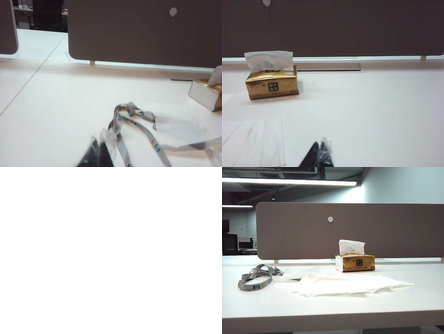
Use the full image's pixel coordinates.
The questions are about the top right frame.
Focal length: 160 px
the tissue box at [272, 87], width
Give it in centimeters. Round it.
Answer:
about 8 cm
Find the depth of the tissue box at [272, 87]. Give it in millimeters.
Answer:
about 444 mm
